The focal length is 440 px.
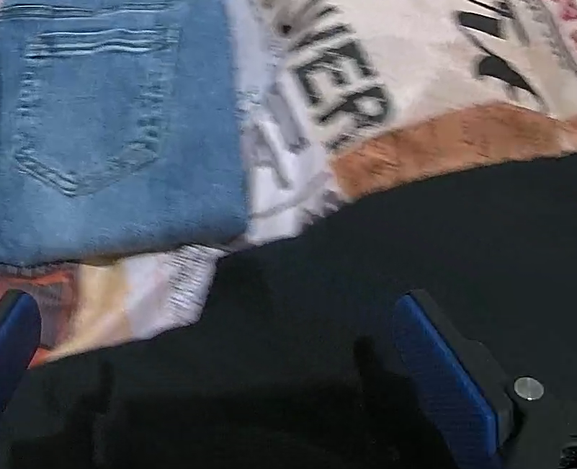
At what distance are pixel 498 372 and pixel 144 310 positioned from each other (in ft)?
0.596

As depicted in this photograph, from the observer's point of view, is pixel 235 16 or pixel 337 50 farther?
pixel 235 16

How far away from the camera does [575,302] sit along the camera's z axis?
0.504 ft

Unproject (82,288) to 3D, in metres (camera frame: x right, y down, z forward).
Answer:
(-0.117, 0.034, 0.235)

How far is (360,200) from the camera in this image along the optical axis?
0.184 m

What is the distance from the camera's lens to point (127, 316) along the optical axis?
0.218 meters

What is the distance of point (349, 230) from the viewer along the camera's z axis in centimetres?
17.5

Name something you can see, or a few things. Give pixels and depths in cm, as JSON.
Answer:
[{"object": "bedspread", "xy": [395, 32], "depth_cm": 23.5}]

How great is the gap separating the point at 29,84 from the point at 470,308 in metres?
0.302

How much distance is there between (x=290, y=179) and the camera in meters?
0.233

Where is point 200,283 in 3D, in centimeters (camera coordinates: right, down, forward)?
(-4.5, 2.6, 22.6)

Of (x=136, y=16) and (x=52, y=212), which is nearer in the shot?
(x=52, y=212)

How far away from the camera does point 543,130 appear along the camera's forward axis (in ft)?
0.744

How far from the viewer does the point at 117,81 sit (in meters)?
0.267

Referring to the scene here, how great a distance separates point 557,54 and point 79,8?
0.371 metres

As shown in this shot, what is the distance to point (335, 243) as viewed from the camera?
0.570 feet

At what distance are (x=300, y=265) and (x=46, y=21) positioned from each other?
0.896 feet

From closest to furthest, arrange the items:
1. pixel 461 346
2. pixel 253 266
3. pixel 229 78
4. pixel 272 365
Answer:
pixel 461 346
pixel 272 365
pixel 253 266
pixel 229 78
